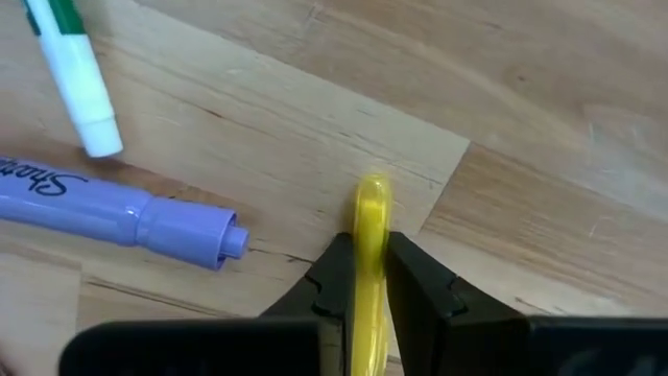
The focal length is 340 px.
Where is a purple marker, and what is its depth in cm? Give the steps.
Pixel: (64, 202)
Edges: (113, 241), (126, 186)
Size in pixels = sqrt((126 - 113)**2 + (241 - 186)**2) = 57 px
True size ~ 1.5 cm
Distance from the camera = focal length * true size / size in pixels = 340 * 1.5 / 57 = 8.9 cm
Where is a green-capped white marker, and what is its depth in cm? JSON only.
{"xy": [54, 19], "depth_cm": 7.2}
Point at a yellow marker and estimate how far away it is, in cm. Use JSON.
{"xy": [374, 193], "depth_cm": 9.3}
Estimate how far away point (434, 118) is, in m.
0.09
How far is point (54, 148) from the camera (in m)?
0.09
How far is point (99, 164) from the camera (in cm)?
9.5
